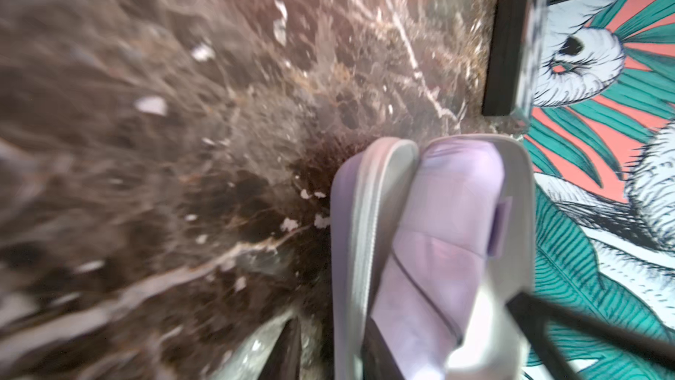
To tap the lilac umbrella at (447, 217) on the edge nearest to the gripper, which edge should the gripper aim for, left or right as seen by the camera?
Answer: left
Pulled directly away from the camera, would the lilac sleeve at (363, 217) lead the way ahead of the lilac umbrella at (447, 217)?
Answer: no
